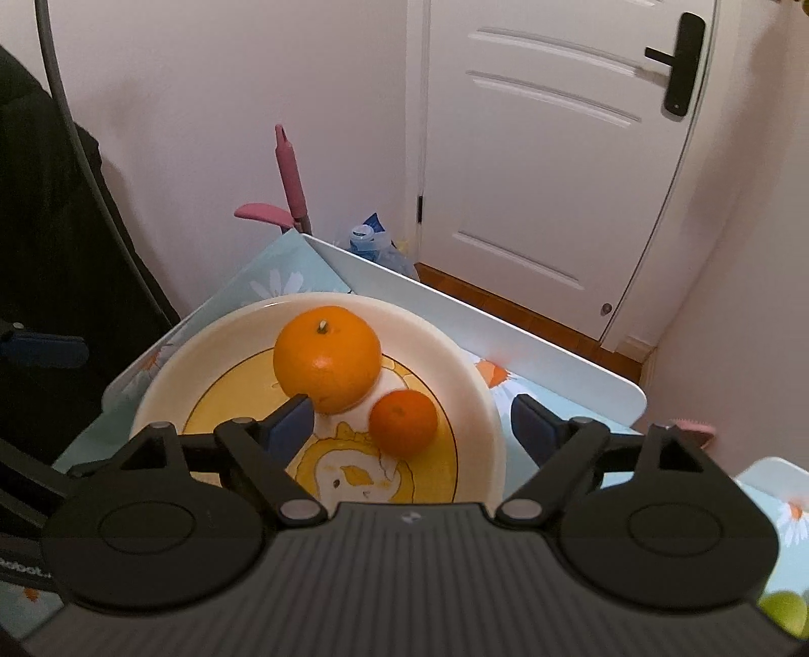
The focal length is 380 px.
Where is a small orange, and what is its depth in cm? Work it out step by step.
Location: (403, 421)
Edges: (372, 441), (435, 405)
Size in the image = sqrt((435 - 372)**2 + (441 - 405)**2) = 73 px
Real size ~ 3.7 cm
Depth = focal length * real size / size in the image = 380 * 3.7 / 73 = 19.3 cm
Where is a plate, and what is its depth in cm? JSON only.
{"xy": [475, 399], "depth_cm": 19.2}
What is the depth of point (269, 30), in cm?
56.0
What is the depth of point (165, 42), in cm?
40.0
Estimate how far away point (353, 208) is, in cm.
109.9
